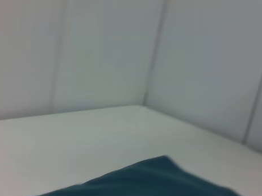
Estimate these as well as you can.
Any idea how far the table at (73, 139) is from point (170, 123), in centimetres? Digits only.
37.8

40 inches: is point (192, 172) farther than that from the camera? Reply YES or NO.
NO.

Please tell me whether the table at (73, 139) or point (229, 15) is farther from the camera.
point (229, 15)

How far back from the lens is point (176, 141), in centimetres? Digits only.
90.5

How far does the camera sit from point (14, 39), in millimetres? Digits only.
827

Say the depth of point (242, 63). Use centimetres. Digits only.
98.0

